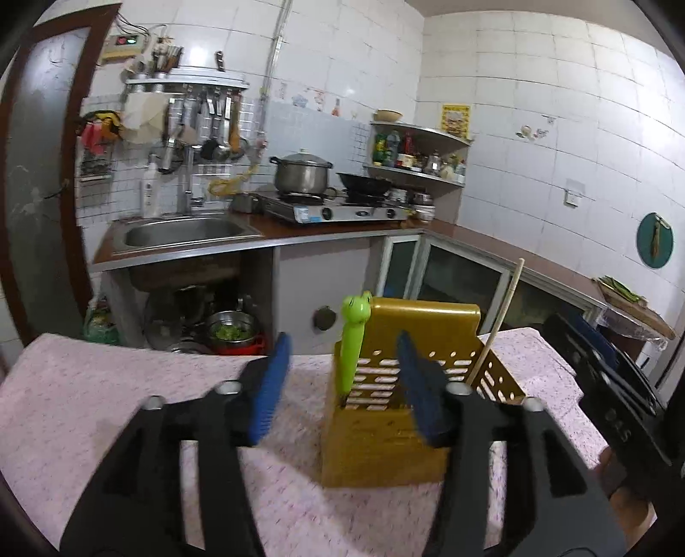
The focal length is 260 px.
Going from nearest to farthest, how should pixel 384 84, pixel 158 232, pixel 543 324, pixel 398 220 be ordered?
pixel 158 232, pixel 543 324, pixel 398 220, pixel 384 84

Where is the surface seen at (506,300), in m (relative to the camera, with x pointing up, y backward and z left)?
(-0.026, -0.213, -0.154)

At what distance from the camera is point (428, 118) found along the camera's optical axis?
1.817 m

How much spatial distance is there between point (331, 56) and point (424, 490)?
186.8 cm

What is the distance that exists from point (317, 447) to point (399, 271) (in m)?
1.275

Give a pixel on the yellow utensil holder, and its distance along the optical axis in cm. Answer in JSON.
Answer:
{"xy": [385, 432], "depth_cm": 15.1}

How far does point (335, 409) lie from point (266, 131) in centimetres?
139.6

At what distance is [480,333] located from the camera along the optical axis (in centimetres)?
125.3

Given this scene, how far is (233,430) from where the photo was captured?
0.061 metres

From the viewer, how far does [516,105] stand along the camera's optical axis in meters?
1.262

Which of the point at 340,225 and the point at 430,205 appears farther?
the point at 430,205

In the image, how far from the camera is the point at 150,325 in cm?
102.8

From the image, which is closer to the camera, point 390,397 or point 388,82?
point 390,397

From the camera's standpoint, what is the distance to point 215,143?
95.0cm

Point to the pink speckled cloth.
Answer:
(107, 385)

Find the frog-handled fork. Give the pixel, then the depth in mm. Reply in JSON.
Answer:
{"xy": [353, 338], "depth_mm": 189}

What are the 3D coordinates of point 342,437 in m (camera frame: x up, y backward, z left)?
(-0.109, -0.151, 0.000)

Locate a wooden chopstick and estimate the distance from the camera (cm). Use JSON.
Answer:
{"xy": [496, 325], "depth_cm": 21.3}

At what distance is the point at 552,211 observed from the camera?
4.187ft

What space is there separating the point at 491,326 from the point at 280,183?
4.088 feet

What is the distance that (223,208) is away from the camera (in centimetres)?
121.0
